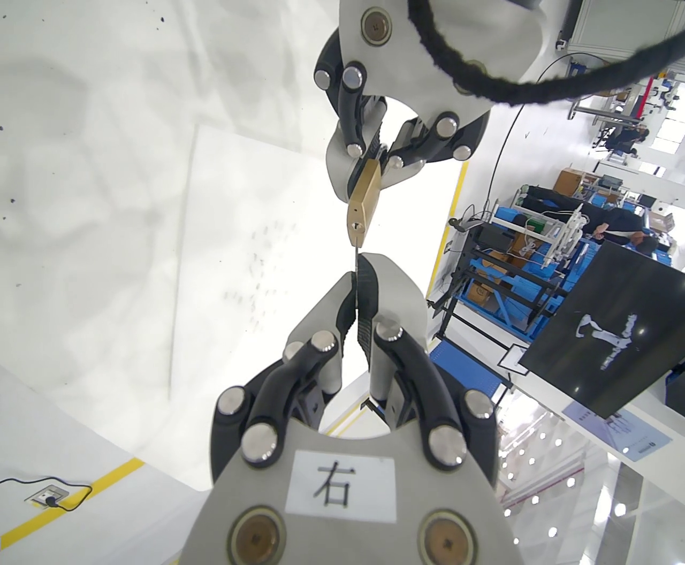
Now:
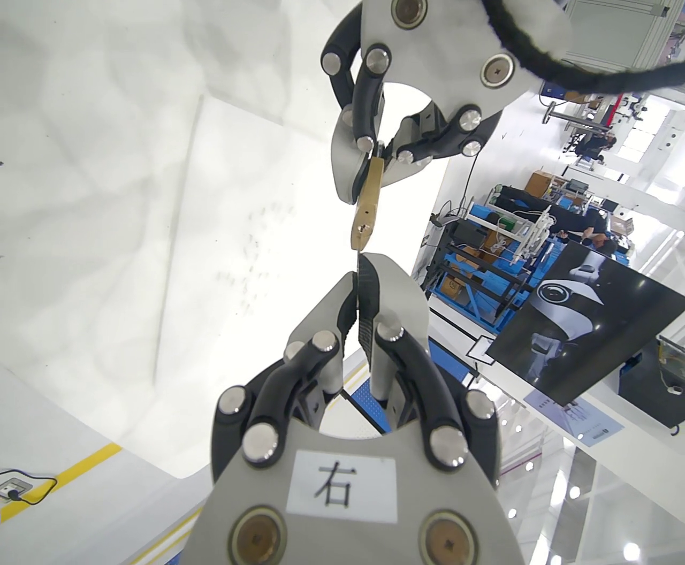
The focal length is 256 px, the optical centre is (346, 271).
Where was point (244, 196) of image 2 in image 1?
[246, 216]
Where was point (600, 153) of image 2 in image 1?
[633, 146]
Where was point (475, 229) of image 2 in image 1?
[501, 233]
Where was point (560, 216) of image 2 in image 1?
[593, 215]
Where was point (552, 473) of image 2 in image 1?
[596, 489]
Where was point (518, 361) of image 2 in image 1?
[554, 371]
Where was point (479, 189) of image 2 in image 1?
[503, 190]
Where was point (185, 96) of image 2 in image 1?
[182, 126]
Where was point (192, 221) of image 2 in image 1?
[197, 243]
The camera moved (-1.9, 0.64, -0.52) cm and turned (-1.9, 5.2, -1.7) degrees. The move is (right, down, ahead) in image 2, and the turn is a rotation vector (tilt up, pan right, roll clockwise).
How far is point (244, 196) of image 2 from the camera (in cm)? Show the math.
Same point in image 1: (246, 216)
Lens distortion: small
Without the rotation = (246, 216) rotated by (1.9, -5.2, 1.7) degrees = (219, 201)
Shift in x = 219 - 244 = -25 px
Pixels from centre = 219 - 346 = -127 px
Depth = (focal length · move right - pixels from centre · move ahead) / shift = (256 · (-1.9) - (-127) · (-0.52)) / (-25) = (-486.4 - 66.04) / (-25) = -552.44 / (-25) = 22.1 cm
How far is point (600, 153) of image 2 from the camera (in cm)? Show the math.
Same point in image 1: (633, 146)
Lens distortion: too large to triangulate
Depth by eye ≈ 506.9 cm
